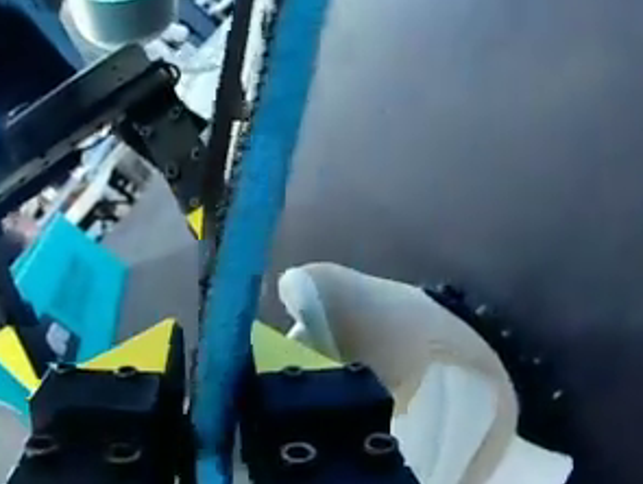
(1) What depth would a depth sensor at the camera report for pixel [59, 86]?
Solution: 16.2 cm.
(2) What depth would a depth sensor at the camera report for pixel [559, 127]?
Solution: 24.5 cm.
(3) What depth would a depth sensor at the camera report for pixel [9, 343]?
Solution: 15.4 cm.
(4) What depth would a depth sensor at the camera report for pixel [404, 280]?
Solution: 27.2 cm.
